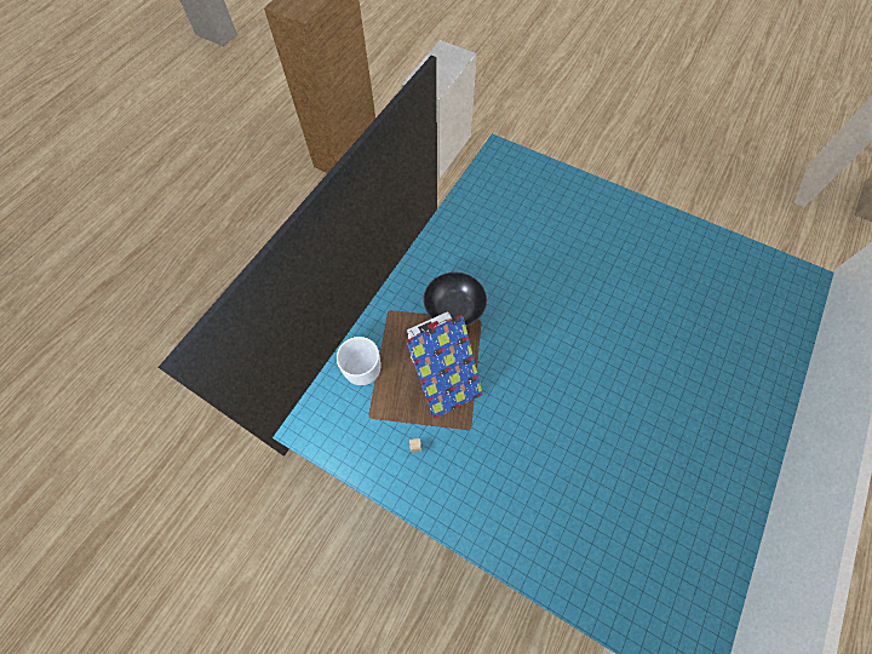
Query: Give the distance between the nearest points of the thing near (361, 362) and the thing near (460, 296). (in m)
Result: 0.163
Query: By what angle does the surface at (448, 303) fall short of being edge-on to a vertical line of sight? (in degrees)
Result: 88
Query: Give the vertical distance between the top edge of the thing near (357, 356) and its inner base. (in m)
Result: 0.077
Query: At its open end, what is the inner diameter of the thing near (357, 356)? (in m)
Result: 0.098
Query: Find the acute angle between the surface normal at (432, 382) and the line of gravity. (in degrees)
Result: 60
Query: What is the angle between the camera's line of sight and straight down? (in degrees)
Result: 26
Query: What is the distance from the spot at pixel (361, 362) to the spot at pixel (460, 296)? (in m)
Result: 0.330
